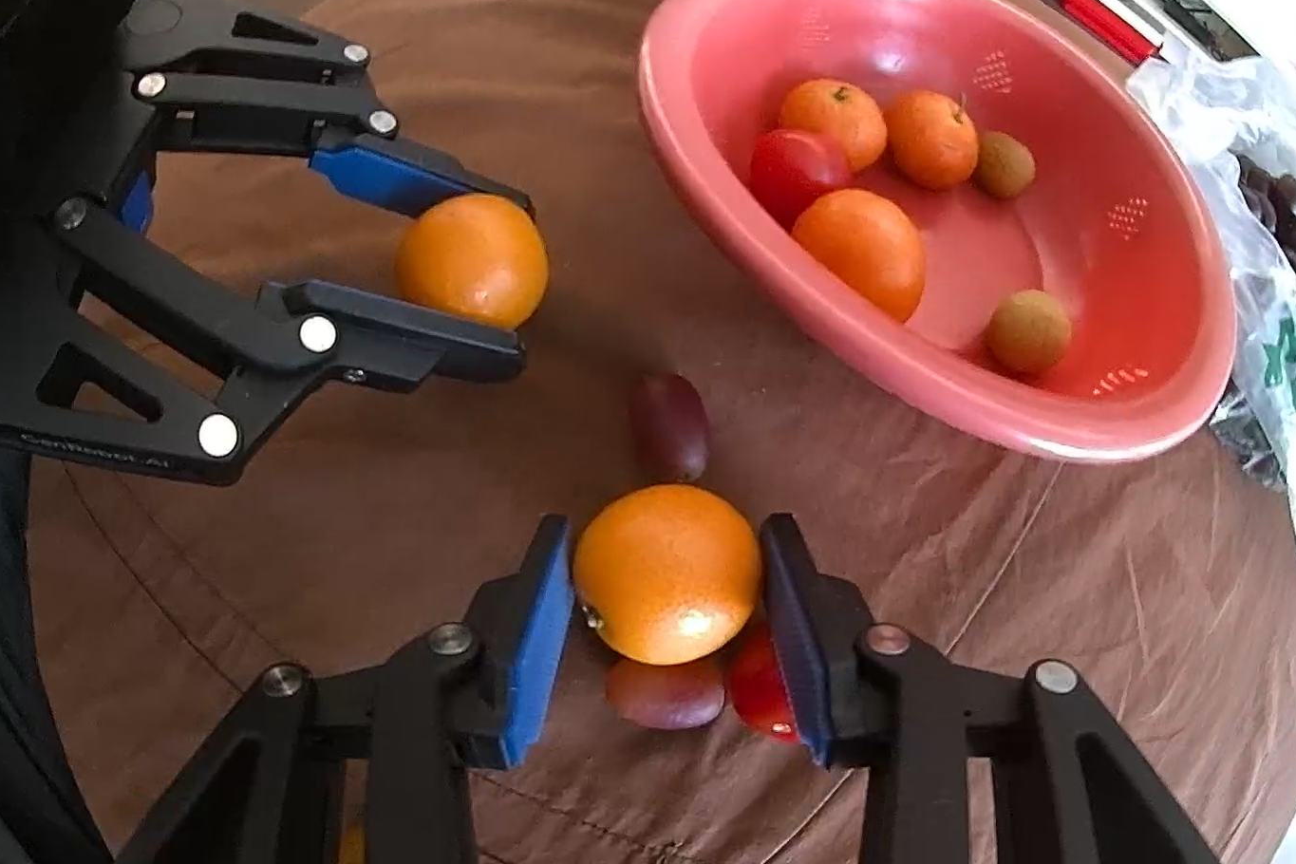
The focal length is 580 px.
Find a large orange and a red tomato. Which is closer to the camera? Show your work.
Large orange: at (666, 562), depth ≈ 10.5 cm
Red tomato: at (793, 168), depth ≈ 15.2 cm
Compare the depths: 10.5 < 15.2
Answer: large orange
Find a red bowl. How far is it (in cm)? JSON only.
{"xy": [1115, 232], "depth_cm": 16.0}
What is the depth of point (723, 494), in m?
0.142
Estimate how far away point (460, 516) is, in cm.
13.5
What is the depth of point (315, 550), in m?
0.128
